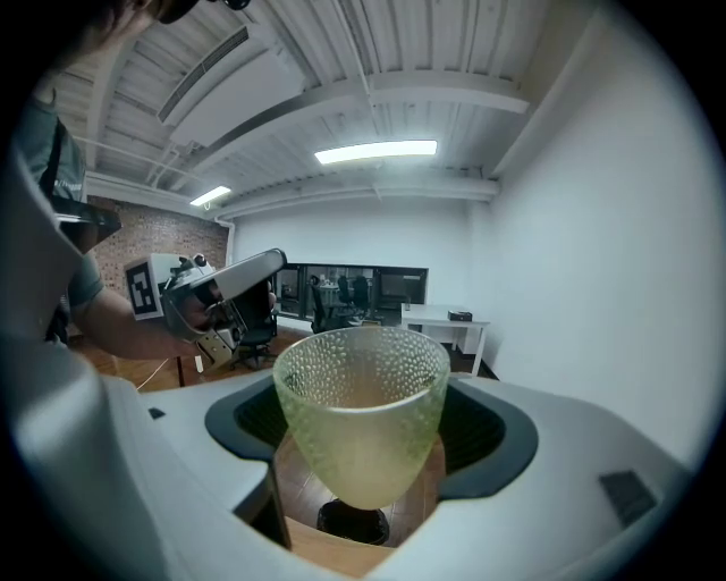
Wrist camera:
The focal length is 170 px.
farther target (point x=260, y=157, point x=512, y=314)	Point x=260, y=157
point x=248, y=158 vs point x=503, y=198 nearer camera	Point x=503, y=198
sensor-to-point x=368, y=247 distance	8.1 feet
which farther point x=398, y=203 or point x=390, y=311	Point x=390, y=311
